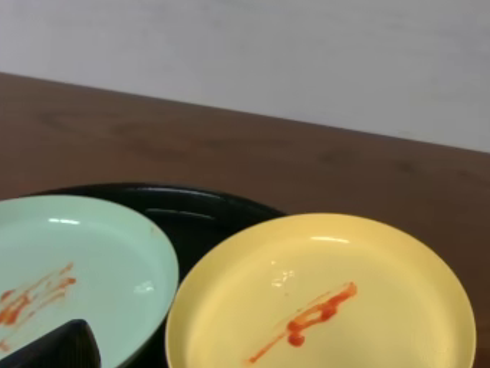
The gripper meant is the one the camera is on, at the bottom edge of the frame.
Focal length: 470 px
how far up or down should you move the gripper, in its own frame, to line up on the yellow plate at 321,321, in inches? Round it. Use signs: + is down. 5
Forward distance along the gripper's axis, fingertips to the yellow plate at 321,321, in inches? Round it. 6
